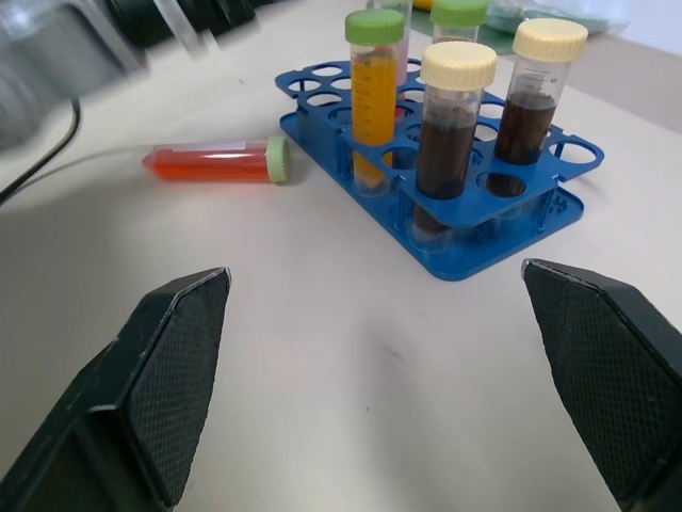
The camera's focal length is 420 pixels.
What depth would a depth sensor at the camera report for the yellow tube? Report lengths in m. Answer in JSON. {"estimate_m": 0.271}
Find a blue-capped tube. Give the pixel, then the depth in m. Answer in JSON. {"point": null, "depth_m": null}
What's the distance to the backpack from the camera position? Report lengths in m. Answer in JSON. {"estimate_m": null}
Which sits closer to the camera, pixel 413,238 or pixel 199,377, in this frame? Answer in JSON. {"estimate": "pixel 199,377"}
